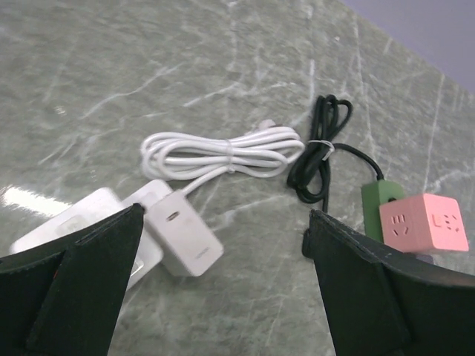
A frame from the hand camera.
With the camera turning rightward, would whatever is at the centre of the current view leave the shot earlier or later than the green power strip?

earlier

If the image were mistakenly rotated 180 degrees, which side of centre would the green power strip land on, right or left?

left

